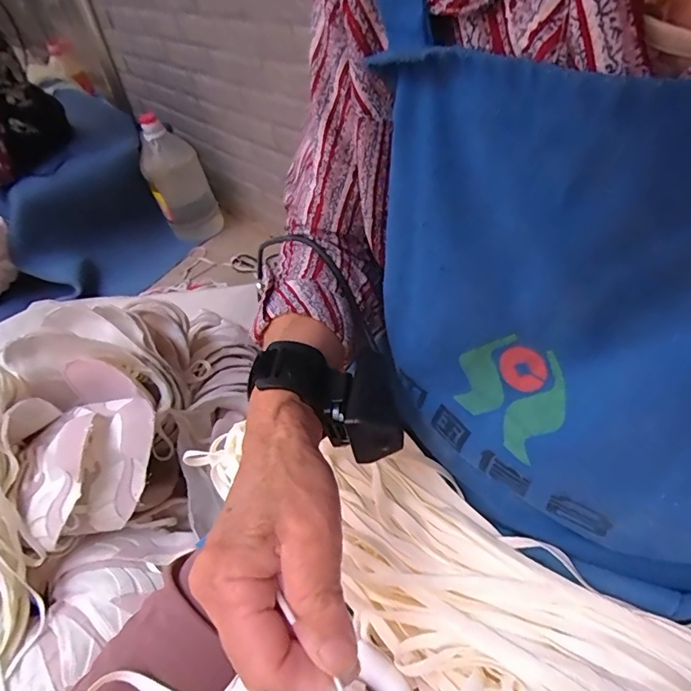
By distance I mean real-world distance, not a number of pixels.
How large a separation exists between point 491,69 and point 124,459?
55.3cm

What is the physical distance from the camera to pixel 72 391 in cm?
66.0

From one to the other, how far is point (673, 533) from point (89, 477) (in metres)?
0.583

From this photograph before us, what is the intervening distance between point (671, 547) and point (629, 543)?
19 mm

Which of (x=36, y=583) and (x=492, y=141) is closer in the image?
(x=492, y=141)

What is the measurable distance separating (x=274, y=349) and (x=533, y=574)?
19.8 cm

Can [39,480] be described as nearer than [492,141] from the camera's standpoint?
No

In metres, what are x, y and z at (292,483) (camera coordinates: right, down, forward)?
(-0.024, 0.061, 0.206)

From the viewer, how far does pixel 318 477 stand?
21.3 cm

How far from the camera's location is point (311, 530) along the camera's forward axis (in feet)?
0.631

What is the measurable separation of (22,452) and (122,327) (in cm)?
20.9

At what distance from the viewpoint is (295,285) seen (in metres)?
0.309

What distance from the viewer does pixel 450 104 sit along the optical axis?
7.74 inches

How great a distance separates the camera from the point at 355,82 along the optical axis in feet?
0.754

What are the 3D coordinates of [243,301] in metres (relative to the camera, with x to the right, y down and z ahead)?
(-0.230, -0.099, 1.045)

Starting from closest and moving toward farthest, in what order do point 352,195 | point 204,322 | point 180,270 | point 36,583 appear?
point 352,195 → point 36,583 → point 204,322 → point 180,270

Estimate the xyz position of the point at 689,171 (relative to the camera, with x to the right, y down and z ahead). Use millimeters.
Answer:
(109, -55, 146)

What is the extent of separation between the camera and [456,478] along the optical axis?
30.8 centimetres

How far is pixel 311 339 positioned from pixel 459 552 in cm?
16.0

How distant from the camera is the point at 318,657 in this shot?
7.18 inches

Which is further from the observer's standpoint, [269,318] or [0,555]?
[0,555]

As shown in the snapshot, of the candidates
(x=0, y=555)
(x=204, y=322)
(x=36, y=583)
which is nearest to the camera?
(x=0, y=555)

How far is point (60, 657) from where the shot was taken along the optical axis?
53.0 cm
